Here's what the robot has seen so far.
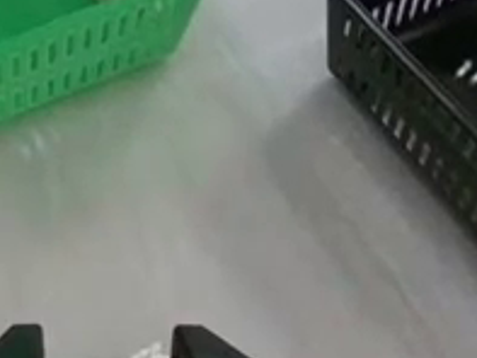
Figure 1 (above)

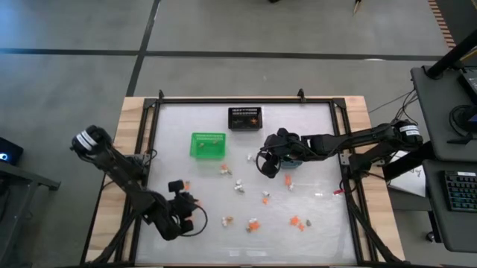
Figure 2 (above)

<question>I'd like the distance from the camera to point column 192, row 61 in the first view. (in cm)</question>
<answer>33.9 cm</answer>
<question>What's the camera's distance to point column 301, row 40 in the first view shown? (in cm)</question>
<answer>35.3 cm</answer>
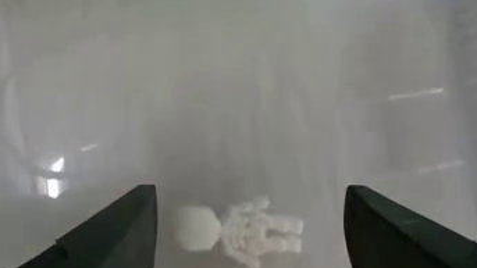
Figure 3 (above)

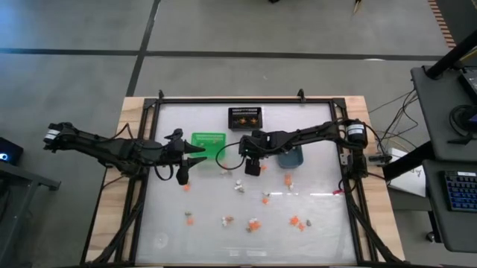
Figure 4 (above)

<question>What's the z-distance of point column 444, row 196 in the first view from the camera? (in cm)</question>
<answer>31.7 cm</answer>
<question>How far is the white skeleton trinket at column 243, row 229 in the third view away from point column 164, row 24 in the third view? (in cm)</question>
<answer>6.4 cm</answer>
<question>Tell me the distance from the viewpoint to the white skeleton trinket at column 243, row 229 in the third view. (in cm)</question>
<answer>12.9 cm</answer>
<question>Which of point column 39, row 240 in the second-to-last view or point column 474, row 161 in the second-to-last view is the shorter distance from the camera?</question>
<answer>point column 39, row 240 in the second-to-last view</answer>
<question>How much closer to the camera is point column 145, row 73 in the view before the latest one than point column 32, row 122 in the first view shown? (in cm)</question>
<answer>17.9 cm</answer>
